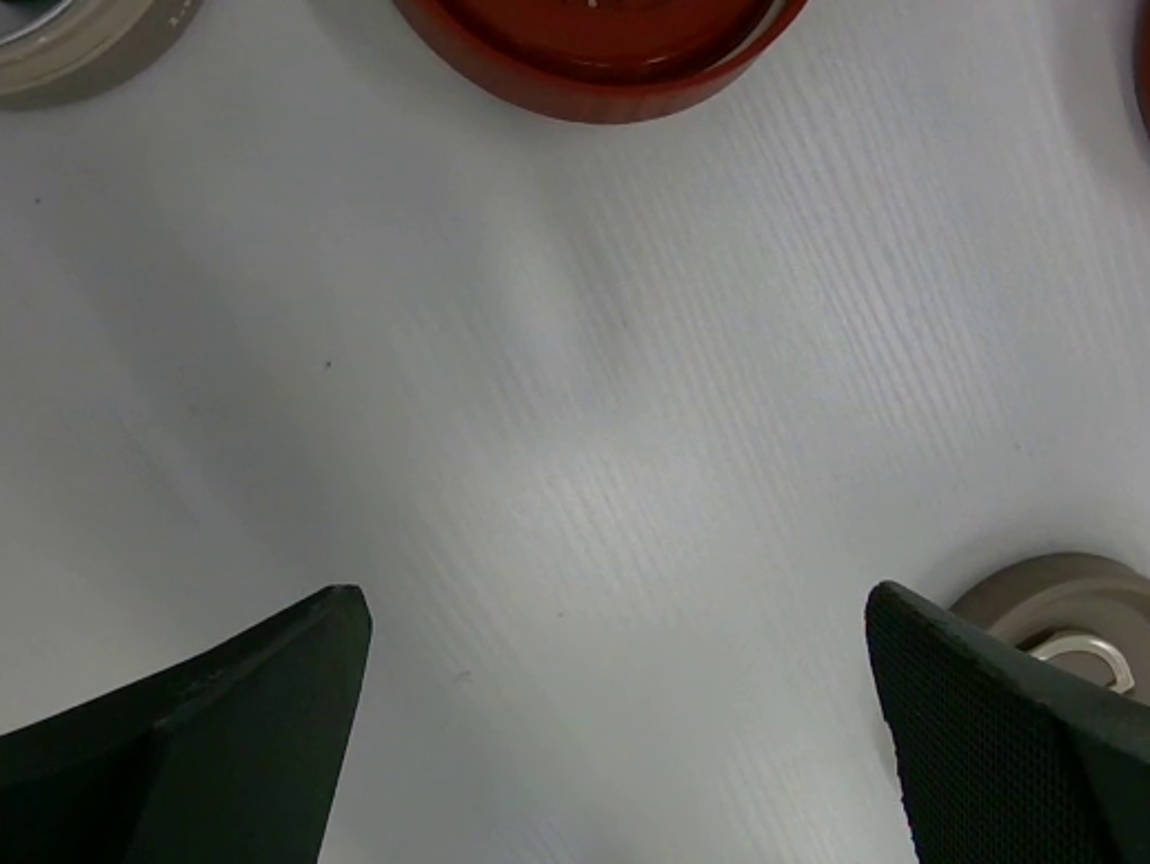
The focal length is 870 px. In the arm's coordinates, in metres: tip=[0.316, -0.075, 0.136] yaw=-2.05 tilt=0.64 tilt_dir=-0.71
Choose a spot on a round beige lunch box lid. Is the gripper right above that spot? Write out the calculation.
Round beige lunch box lid: pixel (1073, 609)
Spot straight below the gripper: (547, 462)
Gap right in the picture ≈ 0.182 m
Gap up in the picture ≈ -0.059 m
Picture right, in the arm's axes = (cos(yaw), sin(yaw)) = (cos(-2.05), sin(-2.05)) = (-0.461, -0.887)
Picture up, in the arm's axes = (-sin(yaw), cos(yaw)) = (0.887, -0.461)
Move = gap right * picture right + gap up * picture up = 0.182 * (-0.461, -0.887) + (-0.059) * (0.887, -0.461) = (-0.136, -0.134) m
Goal = tip + move = (0.316, -0.075) + (-0.136, -0.134) = (0.180, -0.209) m
Distance to move = sqrt((-0.136)^2 + (-0.134)^2) = 0.191 m
Lined up (within 0.02 m)? 0.191 >= 0.02, so no
